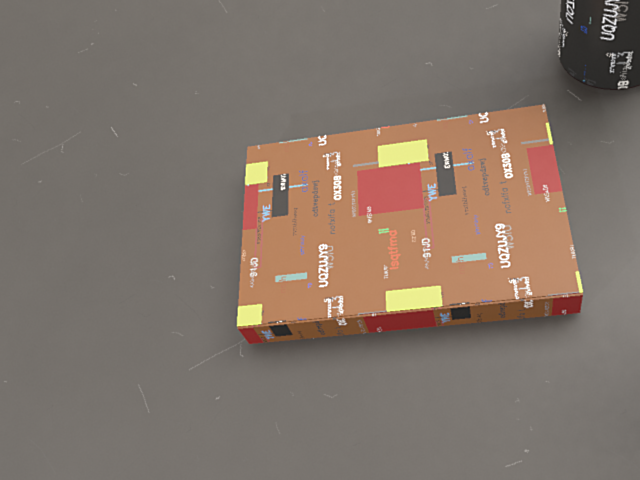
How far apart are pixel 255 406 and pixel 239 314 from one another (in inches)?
1.95

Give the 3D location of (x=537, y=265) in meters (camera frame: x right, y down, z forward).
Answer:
(0.111, 0.013, 0.390)

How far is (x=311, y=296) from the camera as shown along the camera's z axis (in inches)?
16.12

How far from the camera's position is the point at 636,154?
0.436 meters

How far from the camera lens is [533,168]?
1.378 ft

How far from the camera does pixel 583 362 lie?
15.05 inches

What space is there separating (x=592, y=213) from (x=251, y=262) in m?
0.190

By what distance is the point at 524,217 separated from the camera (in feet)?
1.331

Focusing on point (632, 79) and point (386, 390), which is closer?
point (386, 390)

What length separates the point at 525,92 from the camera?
475mm

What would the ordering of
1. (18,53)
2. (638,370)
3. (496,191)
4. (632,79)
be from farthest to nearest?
(18,53) → (632,79) → (496,191) → (638,370)

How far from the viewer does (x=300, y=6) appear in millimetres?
559

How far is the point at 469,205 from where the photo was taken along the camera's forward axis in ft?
1.368

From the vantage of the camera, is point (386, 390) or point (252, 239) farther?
point (252, 239)

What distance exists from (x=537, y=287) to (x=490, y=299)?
0.079ft

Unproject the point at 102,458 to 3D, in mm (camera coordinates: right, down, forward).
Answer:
(-117, 117, 412)

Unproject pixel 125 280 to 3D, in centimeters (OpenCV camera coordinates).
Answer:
(-11.9, 2.5, 46.9)

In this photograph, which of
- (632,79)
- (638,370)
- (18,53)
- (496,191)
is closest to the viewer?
(638,370)

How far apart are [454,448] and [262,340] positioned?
0.389ft

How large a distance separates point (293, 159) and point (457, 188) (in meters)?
0.100

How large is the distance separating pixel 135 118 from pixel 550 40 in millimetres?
284

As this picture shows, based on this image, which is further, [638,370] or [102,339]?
[102,339]

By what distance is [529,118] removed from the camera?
437mm
